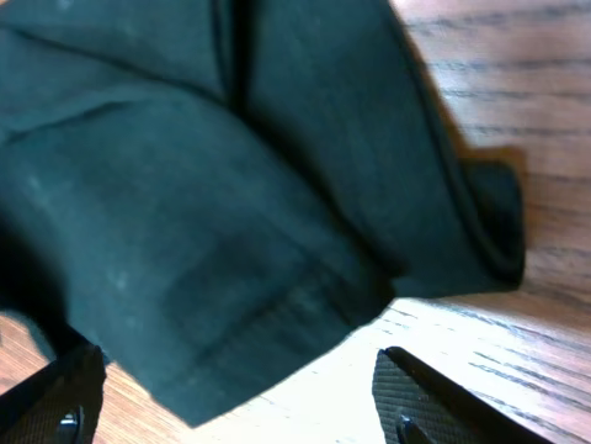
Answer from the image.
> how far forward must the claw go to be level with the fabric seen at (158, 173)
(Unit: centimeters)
around 5.2 centimeters
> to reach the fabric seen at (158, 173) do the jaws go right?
no
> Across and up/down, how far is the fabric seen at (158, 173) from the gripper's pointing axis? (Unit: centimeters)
left 2.6 centimeters, up 3.1 centimeters
